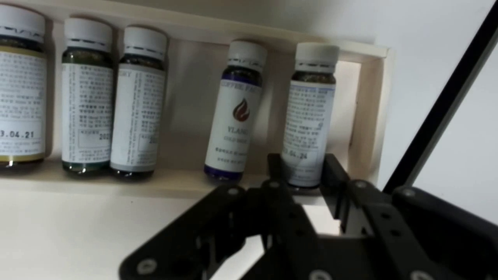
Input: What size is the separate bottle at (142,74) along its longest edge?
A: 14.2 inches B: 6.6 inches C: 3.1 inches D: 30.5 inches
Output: C
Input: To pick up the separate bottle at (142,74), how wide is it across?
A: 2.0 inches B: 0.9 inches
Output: B
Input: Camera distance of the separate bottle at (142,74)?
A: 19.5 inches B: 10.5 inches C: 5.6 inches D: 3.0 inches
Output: C
